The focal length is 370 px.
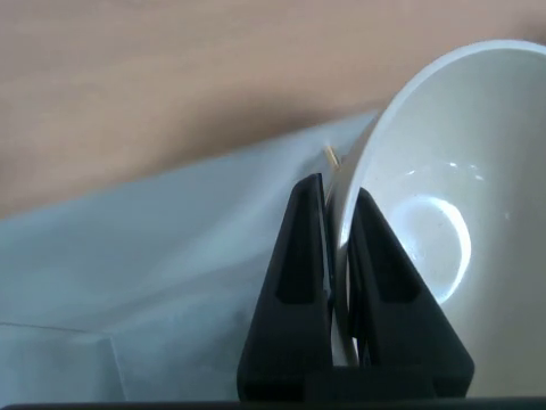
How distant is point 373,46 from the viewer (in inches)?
9.42

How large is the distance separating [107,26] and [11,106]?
70 millimetres

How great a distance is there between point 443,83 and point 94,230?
0.239 meters

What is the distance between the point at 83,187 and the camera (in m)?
0.184

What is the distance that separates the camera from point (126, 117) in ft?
0.662

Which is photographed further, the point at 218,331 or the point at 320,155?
the point at 218,331

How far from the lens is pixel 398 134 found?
14.0 cm

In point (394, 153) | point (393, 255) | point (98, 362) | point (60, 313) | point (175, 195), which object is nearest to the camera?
point (393, 255)

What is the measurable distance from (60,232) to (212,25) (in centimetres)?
16.2

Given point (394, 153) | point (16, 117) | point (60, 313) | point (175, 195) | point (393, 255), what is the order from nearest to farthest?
point (393, 255) < point (394, 153) < point (16, 117) < point (175, 195) < point (60, 313)

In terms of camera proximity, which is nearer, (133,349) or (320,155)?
(320,155)

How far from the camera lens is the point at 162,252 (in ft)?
1.258

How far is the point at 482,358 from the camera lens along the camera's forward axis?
0.504 feet

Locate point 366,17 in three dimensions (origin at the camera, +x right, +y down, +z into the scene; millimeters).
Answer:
(65, -129, 250)

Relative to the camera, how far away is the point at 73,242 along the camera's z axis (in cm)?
27.1

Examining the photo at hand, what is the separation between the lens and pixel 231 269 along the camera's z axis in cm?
64.4

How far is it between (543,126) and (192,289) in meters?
0.627

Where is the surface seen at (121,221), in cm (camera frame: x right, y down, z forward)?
(-10.6, 1.1, 27.0)

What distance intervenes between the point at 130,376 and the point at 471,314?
2.947 feet

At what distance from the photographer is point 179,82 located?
21.4cm

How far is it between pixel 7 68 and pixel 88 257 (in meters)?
0.158

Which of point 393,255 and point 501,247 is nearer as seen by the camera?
point 393,255

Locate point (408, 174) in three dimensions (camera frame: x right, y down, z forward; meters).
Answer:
(0.059, -0.013, 0.156)
